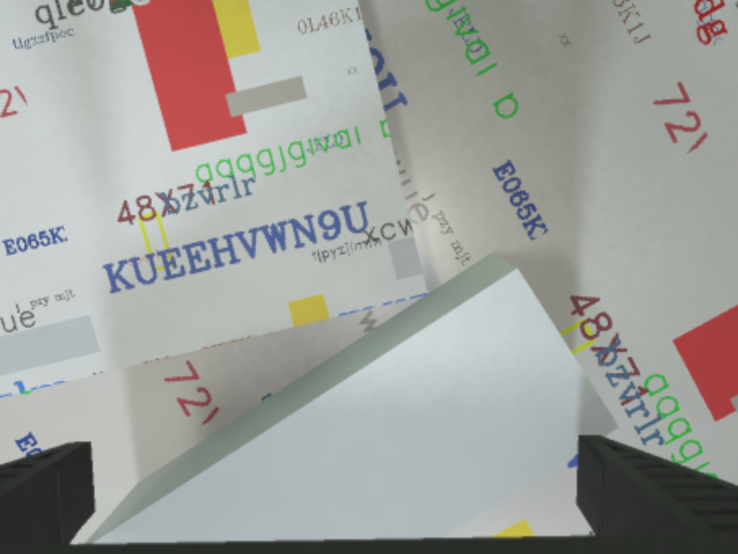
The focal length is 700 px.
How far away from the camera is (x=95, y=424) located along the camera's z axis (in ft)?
0.674

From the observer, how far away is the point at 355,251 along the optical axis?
0.188 metres

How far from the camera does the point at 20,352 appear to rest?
0.194 metres

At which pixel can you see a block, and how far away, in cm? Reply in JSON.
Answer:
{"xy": [386, 430], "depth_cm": 16.0}

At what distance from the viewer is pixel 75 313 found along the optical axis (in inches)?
7.57

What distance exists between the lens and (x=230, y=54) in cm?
18.3

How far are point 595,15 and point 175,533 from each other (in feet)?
0.557

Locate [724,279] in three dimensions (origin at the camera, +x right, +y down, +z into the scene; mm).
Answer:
(100, 1, 195)

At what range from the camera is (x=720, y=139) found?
0.624 ft

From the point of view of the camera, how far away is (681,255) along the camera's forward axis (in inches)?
7.65

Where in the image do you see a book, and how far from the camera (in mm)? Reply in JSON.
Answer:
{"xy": [123, 127], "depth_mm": 186}

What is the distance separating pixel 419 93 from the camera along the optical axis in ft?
0.628

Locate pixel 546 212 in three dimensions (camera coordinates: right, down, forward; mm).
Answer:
(50, -18, 194)
